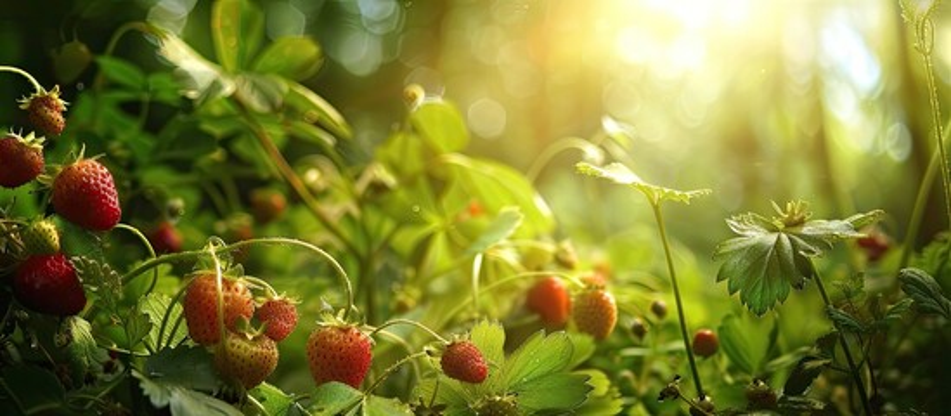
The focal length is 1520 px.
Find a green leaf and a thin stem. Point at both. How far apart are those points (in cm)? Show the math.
Green leaf: pixel (776, 253), depth ≈ 33.0 cm
Thin stem: pixel (678, 297), depth ≈ 35.9 cm
Offset in the image plane ≈ 2.1 cm
Depth offset = 35.9 - 33.0 = 2.9 cm
Total distance = √(offset in the image plane² + depth offset²) = √(2.1² + 2.9²) = 3.6 cm
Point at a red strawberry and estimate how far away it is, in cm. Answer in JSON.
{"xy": [49, 285], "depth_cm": 31.1}
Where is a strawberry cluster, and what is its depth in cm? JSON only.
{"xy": [238, 330], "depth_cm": 31.3}
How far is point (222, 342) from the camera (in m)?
0.306
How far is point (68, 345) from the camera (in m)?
0.313
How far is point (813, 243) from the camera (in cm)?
33.0
